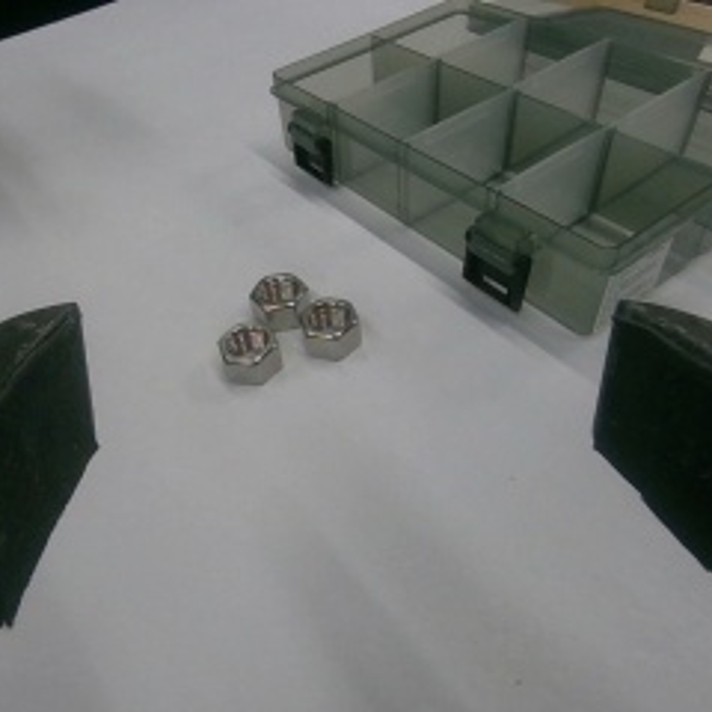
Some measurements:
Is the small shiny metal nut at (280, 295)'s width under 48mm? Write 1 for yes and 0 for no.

1

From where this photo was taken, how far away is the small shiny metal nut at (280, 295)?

about 261mm

